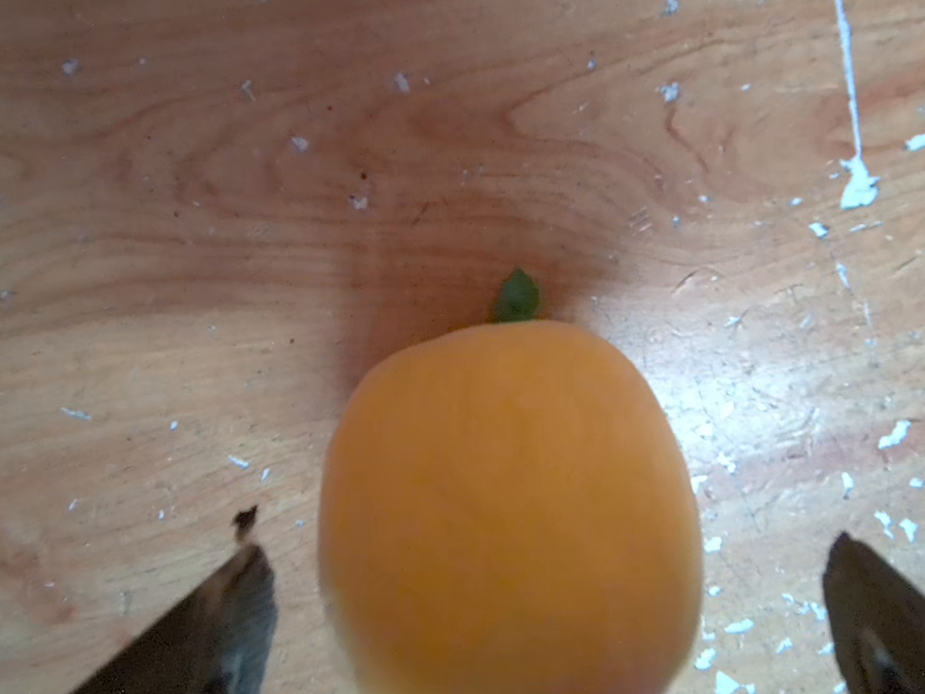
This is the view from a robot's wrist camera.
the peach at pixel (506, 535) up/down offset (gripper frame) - up 0.9 inches
